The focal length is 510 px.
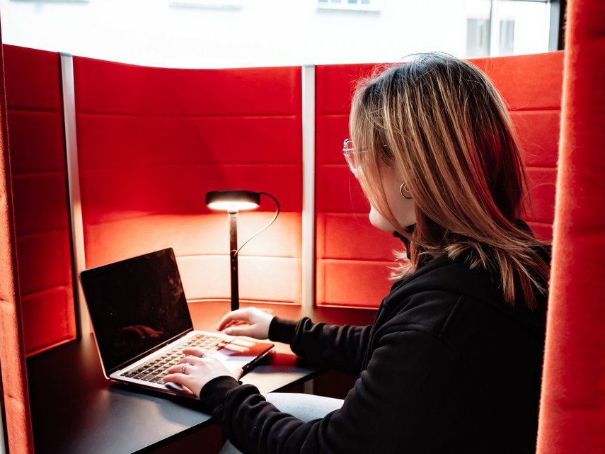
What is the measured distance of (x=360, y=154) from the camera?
1.05 metres

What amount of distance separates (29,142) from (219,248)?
883 mm

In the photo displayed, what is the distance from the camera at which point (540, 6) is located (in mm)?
2534

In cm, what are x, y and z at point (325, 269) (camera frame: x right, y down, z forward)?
(10, 18, 216)

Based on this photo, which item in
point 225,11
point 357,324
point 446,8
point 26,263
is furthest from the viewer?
point 446,8

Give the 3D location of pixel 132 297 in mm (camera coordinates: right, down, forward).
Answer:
(-499, 206, 1505)

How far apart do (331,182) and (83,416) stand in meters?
1.25

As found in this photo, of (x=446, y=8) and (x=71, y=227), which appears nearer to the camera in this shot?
(x=71, y=227)

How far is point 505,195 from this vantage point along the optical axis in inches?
40.3

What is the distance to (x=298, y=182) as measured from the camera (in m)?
2.11

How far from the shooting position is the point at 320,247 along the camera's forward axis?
2155 millimetres

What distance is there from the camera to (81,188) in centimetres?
172

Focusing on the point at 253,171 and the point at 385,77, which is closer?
the point at 385,77

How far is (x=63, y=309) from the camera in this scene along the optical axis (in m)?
1.70

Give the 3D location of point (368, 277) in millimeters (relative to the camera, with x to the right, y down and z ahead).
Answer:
(273, 208, 2135)

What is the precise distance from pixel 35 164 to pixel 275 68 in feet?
3.13

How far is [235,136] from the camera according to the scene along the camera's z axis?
2.10 m

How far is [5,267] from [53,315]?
99cm

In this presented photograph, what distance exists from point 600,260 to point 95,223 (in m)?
1.69

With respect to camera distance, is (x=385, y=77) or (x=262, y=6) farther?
(x=262, y=6)

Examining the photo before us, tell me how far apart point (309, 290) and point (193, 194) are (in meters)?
0.63

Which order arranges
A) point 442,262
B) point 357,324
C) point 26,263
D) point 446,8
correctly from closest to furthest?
point 442,262 < point 26,263 < point 357,324 < point 446,8

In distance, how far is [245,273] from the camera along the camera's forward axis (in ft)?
7.24
